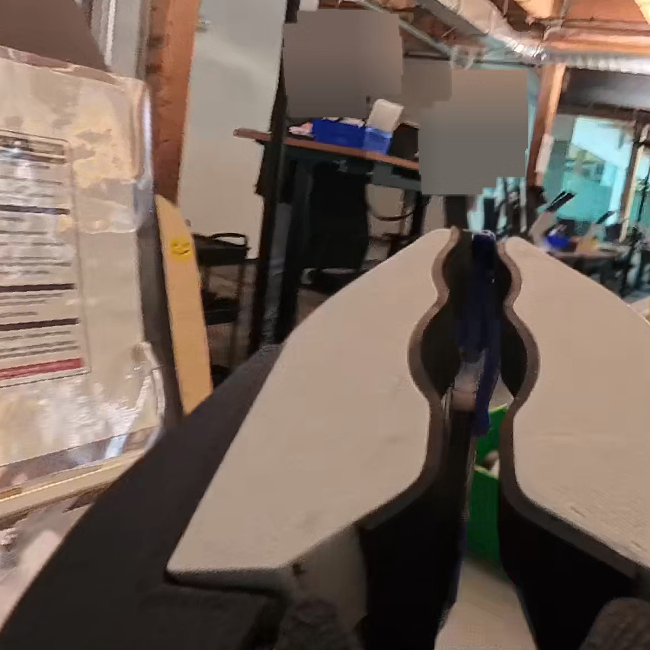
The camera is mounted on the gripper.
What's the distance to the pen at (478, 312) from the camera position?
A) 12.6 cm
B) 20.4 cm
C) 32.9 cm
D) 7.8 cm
A
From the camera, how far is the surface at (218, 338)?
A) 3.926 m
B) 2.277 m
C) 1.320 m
A
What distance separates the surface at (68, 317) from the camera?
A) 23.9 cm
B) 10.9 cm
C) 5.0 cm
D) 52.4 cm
D
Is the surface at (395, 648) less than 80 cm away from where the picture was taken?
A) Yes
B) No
A
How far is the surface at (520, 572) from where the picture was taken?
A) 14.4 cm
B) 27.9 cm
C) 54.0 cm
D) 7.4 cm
D
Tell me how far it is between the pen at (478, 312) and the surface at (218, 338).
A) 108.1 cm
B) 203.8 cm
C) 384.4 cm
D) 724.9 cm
C
